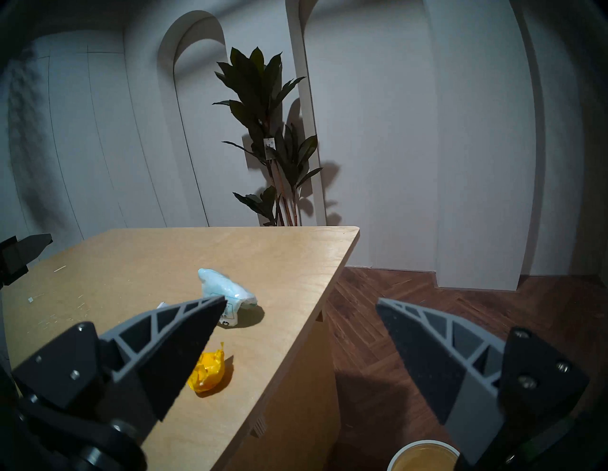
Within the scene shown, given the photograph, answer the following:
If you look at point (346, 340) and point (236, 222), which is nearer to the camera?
point (346, 340)

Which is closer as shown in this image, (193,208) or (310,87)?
(310,87)

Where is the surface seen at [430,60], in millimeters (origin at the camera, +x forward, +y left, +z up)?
(1137, -744, 1010)

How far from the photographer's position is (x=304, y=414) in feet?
1.428

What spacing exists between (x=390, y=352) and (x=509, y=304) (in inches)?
30.72

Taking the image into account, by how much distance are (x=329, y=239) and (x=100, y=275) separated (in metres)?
0.548

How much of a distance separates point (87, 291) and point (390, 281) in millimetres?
1583

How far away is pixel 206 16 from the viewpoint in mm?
1486

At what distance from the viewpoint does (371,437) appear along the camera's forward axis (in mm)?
690

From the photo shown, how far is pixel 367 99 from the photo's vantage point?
4.510ft

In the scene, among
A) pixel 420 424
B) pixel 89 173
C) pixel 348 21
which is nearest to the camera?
pixel 420 424

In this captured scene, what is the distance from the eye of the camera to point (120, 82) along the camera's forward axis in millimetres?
1767

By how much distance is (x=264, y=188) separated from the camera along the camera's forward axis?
1.711m

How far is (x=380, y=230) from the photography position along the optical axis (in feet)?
5.414

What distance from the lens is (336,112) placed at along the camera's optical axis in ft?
4.874

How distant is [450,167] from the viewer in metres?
1.165

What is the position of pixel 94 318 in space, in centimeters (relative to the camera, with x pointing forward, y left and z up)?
(31.9, 33.4, -13.5)

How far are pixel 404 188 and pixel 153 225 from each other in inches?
91.21

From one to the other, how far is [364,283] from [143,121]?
241.2 centimetres

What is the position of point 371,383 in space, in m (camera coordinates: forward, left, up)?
(0.895, -0.291, -0.614)

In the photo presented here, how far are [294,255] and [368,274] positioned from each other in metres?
1.400

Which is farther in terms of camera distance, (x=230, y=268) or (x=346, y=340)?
(x=346, y=340)

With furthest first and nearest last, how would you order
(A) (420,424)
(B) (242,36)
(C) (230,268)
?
(B) (242,36)
(A) (420,424)
(C) (230,268)
